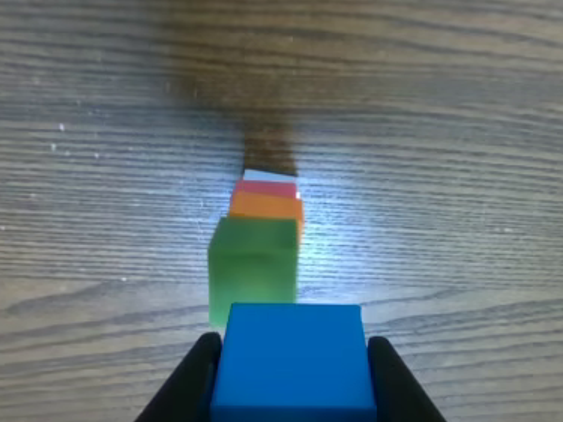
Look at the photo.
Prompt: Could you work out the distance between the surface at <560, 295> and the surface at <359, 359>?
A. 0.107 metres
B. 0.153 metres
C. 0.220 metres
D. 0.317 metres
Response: C

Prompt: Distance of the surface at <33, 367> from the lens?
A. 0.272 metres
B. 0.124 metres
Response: A

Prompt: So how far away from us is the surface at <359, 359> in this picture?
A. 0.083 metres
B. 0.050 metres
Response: A

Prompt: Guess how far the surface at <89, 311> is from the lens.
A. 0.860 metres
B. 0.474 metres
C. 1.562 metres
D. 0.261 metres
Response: D

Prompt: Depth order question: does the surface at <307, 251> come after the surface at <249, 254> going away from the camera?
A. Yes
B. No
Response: A

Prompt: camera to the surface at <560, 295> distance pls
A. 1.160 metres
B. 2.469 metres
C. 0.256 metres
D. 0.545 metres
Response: C

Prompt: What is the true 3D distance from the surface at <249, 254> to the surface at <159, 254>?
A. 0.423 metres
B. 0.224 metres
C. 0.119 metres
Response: C

